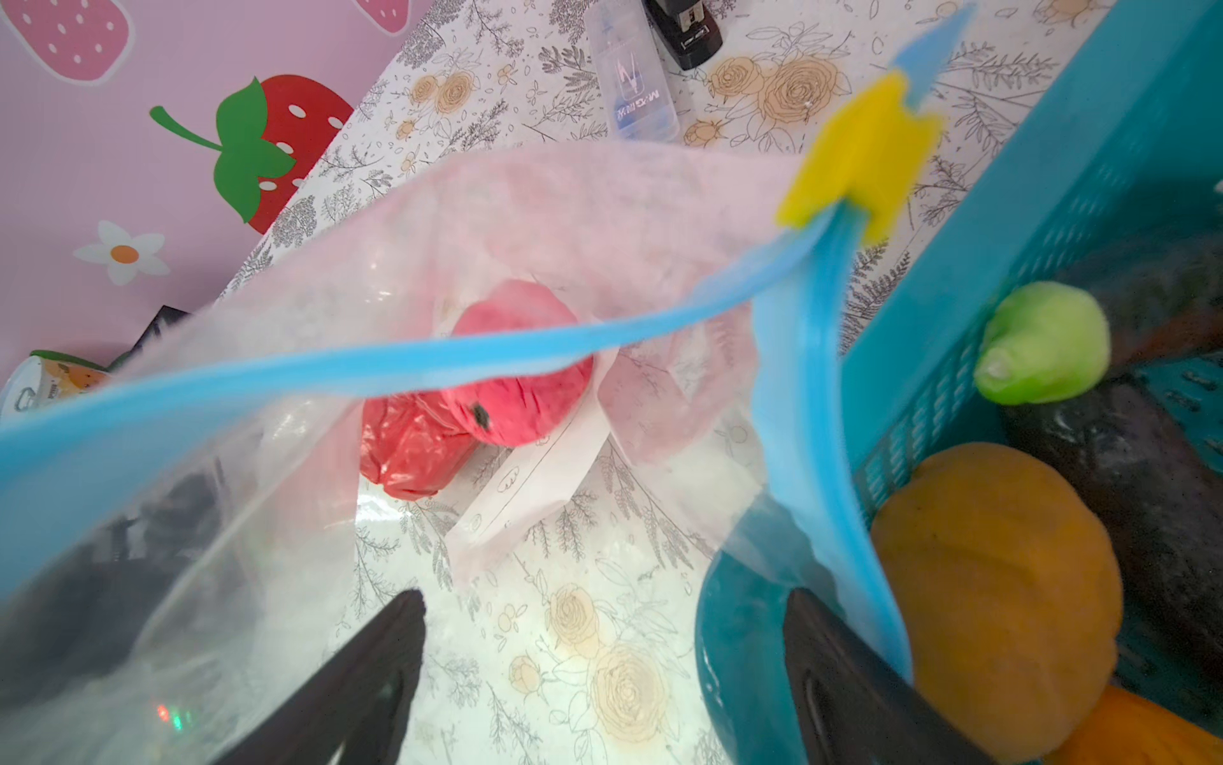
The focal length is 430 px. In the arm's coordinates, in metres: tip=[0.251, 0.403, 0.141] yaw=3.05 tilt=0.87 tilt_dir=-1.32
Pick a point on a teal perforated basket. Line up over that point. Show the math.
Teal perforated basket: at (1110, 166)
Going straight down, the gripper lands at: (699, 570)
Gap right in the picture ≈ 0.129 m
Gap up in the picture ≈ 0.099 m
Picture right, in the arm's axes = (cos(yaw), sin(yaw)) = (cos(3.05), sin(3.05)) = (-0.996, 0.091)
Picture up, in the arm's axes = (-sin(yaw), cos(yaw)) = (-0.091, -0.996)
Move = gap right × picture right + gap up × picture up = 0.129 × (-0.996, 0.091) + 0.099 × (-0.091, -0.996) = (-0.137, -0.087) m
Target = tip + move = (0.251, 0.403) + (-0.137, -0.087) = (0.114, 0.316) m
Length of the move = √((-0.137)² + (-0.087)²) = 0.162 m
Already lined up (within 0.02 m)? 0.162 ≥ 0.02, so no
